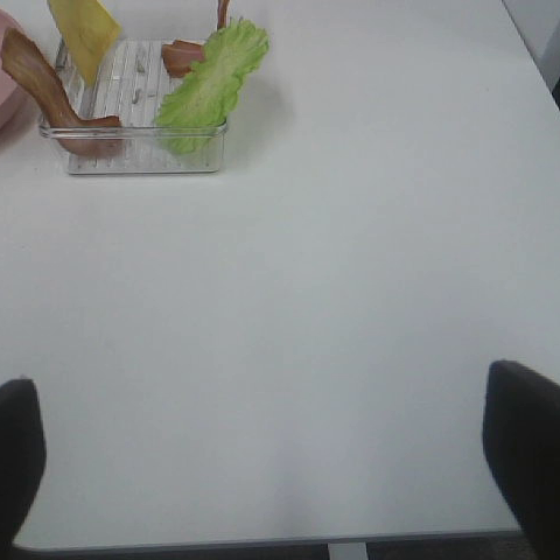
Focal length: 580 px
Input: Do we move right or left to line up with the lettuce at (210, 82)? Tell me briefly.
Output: To reach the lettuce at (210, 82), the hand has to go left.
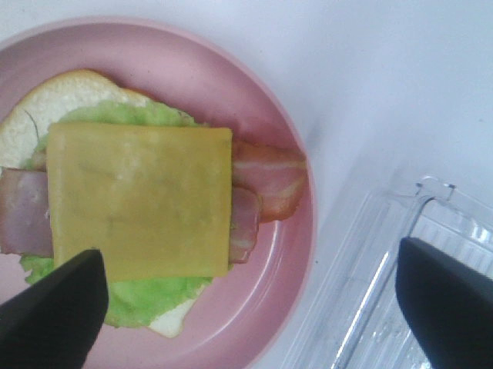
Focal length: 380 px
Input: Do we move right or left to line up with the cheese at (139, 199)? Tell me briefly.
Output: To reach the cheese at (139, 199), the hand has to go left.
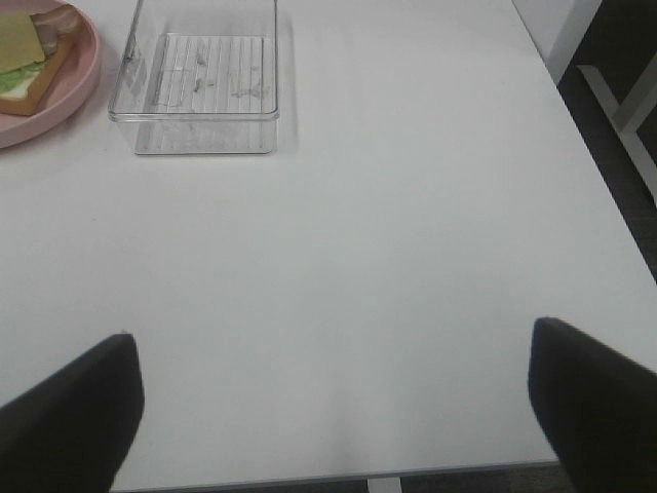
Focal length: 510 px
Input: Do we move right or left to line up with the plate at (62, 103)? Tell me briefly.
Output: To reach the plate at (62, 103), the hand has to go left.
